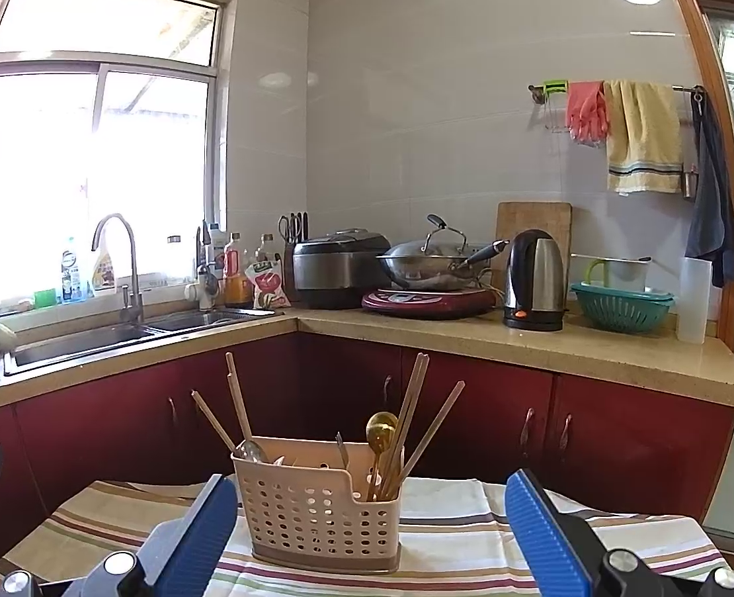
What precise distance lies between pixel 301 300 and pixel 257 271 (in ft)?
0.639

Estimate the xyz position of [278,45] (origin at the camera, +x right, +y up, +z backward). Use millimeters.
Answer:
(-439, 1317, -1744)

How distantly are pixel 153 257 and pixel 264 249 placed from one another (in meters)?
0.463

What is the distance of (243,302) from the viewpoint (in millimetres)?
1429

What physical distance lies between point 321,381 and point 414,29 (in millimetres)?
1499

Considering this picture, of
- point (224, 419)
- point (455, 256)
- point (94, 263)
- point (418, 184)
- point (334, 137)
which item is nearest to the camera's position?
point (224, 419)

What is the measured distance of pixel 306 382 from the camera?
117.7cm

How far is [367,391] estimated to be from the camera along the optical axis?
1.020 meters

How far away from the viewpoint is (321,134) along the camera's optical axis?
1.869 metres

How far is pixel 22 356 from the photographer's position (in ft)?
2.844

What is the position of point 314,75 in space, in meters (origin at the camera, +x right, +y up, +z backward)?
(-0.265, 1.173, -1.870)

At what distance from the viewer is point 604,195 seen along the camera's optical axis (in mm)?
1095

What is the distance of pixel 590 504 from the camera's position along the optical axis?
65.4cm

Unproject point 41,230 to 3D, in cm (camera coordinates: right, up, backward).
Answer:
(-115.3, 31.0, -109.5)

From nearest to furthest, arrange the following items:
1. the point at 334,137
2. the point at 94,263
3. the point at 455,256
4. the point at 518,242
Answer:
1. the point at 518,242
2. the point at 455,256
3. the point at 94,263
4. the point at 334,137

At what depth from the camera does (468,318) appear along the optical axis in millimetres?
1077

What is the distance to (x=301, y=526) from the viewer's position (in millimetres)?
394

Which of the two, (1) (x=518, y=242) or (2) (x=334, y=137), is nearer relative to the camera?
(1) (x=518, y=242)

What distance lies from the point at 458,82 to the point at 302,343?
3.728 feet

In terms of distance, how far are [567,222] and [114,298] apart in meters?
1.548

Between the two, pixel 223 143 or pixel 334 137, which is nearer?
pixel 223 143

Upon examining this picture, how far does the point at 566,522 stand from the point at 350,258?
120.3cm

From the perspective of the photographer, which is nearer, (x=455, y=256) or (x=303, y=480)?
(x=303, y=480)
